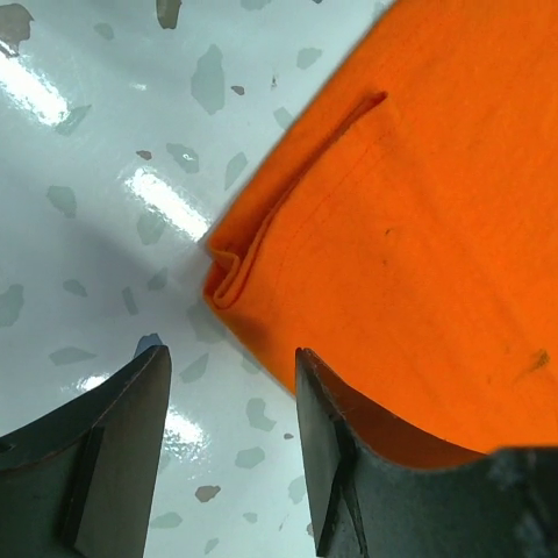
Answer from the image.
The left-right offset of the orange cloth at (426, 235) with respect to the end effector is 9 centimeters to the right.
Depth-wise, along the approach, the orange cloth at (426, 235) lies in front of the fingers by 7 centimeters.
